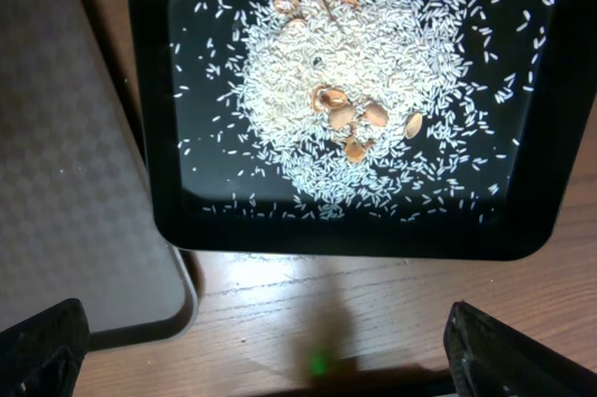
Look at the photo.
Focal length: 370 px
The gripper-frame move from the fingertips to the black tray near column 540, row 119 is 7.4 inches to the right, 0.8 inches up and 6.8 inches forward.
